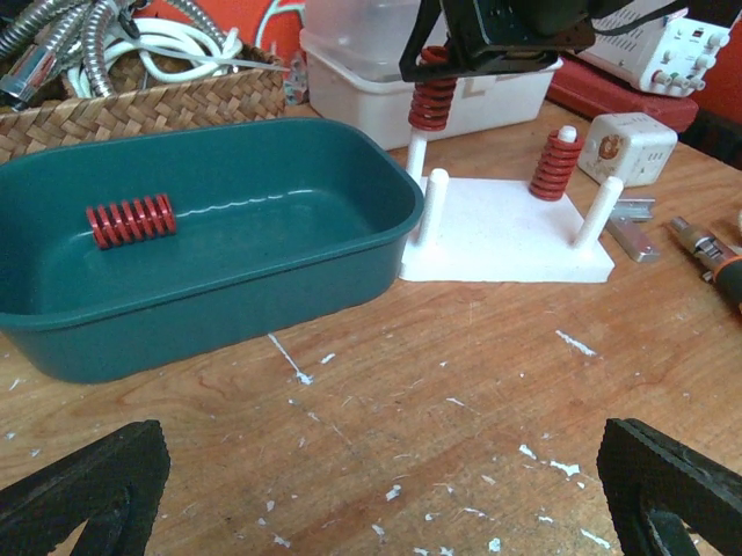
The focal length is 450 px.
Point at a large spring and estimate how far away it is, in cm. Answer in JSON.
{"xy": [137, 220], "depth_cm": 31.2}
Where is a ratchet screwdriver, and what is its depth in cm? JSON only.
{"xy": [722, 263], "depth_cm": 33.4}
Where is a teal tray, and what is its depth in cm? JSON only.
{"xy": [297, 214], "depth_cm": 36.1}
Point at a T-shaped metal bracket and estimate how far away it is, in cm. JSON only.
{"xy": [632, 211], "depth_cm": 39.9}
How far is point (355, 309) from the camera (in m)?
0.295
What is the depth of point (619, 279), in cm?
34.1
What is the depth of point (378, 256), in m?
0.262
